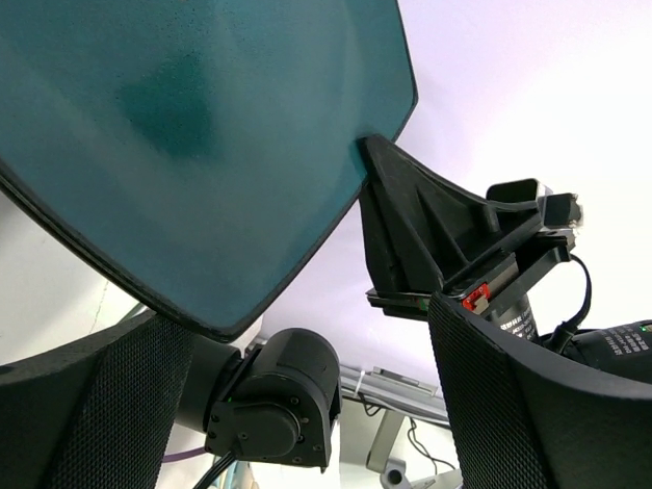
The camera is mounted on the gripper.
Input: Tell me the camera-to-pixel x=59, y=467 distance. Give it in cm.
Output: 7.3
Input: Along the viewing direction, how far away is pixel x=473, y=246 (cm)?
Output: 20.9
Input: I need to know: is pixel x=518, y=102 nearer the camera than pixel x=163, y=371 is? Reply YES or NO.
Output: NO
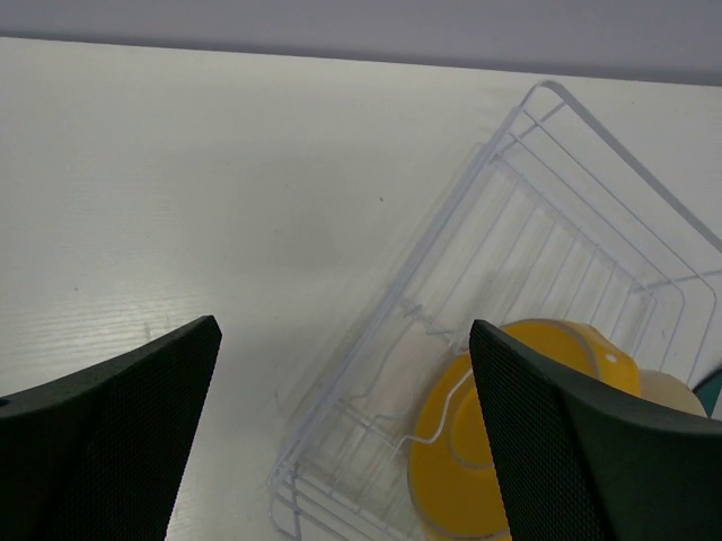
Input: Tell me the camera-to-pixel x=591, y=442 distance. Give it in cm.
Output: 7.1
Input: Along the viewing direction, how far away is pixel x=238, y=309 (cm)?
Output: 36.9
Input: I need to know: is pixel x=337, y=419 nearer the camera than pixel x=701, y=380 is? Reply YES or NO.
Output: YES
